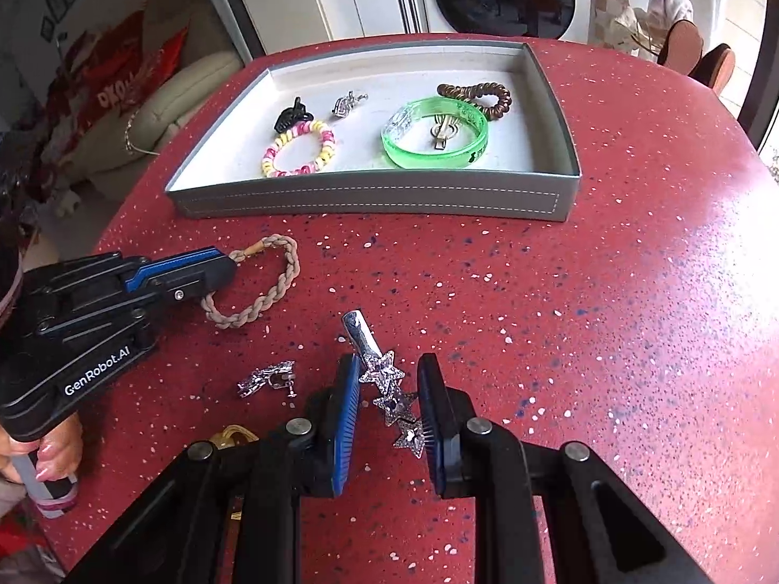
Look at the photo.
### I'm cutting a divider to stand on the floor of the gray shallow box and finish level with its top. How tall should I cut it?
1.3 inches

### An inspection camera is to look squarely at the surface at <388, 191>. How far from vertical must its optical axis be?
87 degrees

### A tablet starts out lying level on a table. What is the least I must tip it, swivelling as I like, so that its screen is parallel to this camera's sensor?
30 degrees

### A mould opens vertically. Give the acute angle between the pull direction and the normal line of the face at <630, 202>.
0 degrees

